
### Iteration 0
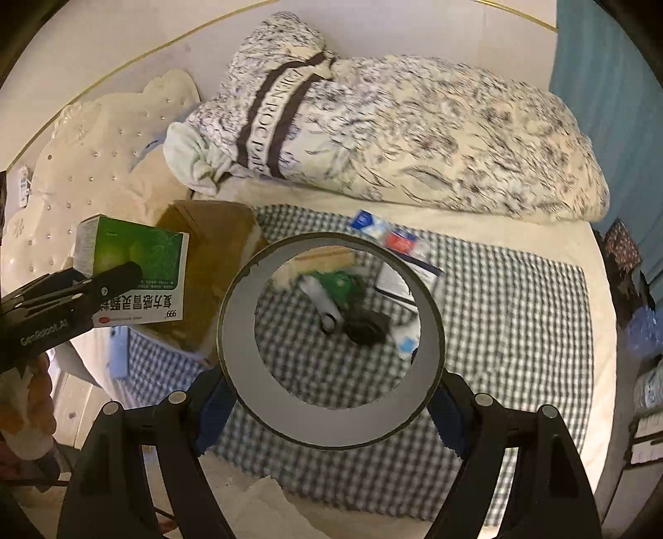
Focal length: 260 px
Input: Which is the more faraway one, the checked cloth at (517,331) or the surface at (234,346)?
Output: I'd go with the checked cloth at (517,331).
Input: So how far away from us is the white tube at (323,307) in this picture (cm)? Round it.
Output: 43 centimetres from the camera.
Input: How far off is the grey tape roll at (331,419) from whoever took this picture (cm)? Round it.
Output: I'd say 10 centimetres.
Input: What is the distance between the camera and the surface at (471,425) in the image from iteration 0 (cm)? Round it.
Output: Roughly 6 centimetres from the viewpoint.
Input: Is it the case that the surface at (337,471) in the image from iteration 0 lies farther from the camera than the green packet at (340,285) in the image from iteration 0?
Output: no

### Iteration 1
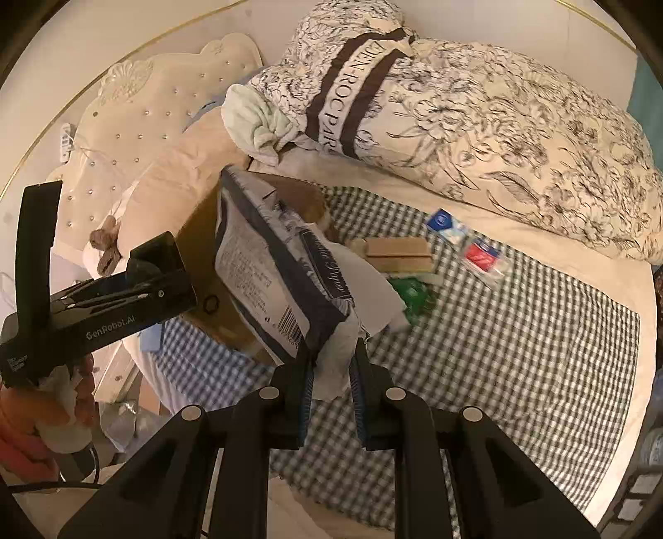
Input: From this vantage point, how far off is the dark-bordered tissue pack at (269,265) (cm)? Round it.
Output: Roughly 14 centimetres from the viewpoint.
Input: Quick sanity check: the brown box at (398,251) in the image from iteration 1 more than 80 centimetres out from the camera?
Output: no
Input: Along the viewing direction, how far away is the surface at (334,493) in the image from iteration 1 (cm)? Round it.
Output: 28 centimetres, roughly.
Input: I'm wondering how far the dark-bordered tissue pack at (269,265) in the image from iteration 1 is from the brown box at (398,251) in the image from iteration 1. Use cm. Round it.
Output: roughly 32 centimetres
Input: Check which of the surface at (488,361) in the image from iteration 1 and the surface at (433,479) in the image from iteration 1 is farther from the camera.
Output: The more distant is the surface at (488,361) in the image from iteration 1.
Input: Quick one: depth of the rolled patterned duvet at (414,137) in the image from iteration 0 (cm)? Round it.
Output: It's roughly 46 centimetres from the lens.
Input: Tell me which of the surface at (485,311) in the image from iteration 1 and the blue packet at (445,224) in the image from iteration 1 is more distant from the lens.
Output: I'd go with the blue packet at (445,224) in the image from iteration 1.
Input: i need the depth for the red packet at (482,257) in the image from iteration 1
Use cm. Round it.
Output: About 38 centimetres.
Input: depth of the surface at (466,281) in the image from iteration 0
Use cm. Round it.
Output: It's about 43 centimetres away.
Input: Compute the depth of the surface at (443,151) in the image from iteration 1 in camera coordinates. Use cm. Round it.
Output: Somewhere near 39 centimetres.
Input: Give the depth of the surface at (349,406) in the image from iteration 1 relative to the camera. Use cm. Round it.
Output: About 34 centimetres from the camera.
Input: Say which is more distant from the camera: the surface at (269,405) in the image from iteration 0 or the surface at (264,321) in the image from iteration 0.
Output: The surface at (264,321) in the image from iteration 0 is further.
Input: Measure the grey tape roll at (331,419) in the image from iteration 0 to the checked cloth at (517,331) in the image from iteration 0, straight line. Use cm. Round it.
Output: Best guess: 43 centimetres.
